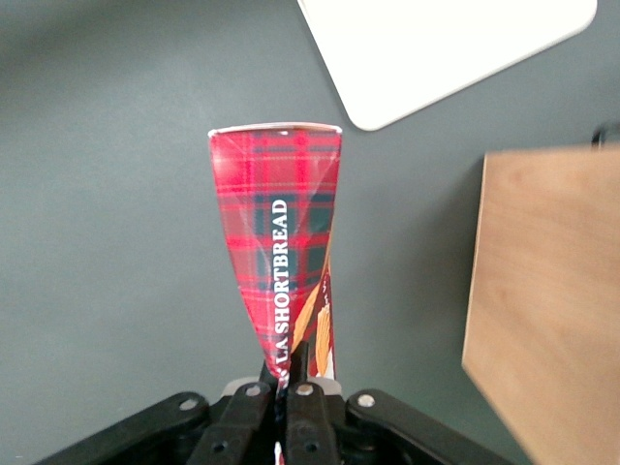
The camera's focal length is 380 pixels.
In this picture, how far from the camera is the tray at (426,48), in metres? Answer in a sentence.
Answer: The z-distance from the camera to the tray at (426,48) is 0.533 m.
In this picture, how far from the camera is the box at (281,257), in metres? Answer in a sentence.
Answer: The z-distance from the camera to the box at (281,257) is 0.116 m.
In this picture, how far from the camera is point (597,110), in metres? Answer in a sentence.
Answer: The z-distance from the camera to point (597,110) is 0.558 m.
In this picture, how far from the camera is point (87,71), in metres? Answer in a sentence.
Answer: The z-distance from the camera to point (87,71) is 0.538 m.
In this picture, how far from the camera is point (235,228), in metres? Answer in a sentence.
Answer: The z-distance from the camera to point (235,228) is 0.117 m.
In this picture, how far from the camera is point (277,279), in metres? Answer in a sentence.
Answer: The z-distance from the camera to point (277,279) is 0.118 m.
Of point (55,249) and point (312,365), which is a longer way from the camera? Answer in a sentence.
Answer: In terms of distance to the camera, between point (55,249) and point (312,365) the larger belongs to point (55,249).
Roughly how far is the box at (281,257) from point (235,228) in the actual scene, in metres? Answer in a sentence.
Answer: The direct distance between the box at (281,257) and point (235,228) works out to 0.017 m.
